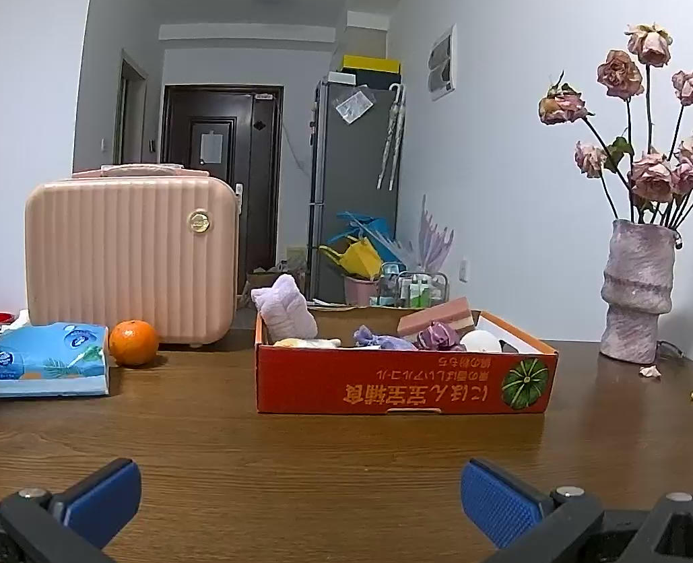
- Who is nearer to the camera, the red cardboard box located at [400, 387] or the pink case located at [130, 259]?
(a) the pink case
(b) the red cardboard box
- (b) the red cardboard box
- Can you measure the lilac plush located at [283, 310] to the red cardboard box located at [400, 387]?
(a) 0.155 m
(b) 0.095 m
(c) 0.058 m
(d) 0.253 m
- (a) 0.155 m
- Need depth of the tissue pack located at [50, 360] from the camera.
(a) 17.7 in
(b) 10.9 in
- (a) 17.7 in
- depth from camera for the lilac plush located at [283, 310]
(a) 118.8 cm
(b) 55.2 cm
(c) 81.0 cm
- (b) 55.2 cm
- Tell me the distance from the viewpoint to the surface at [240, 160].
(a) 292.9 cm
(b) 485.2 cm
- (b) 485.2 cm
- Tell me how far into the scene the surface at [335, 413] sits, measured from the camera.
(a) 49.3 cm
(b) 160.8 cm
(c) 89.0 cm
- (a) 49.3 cm
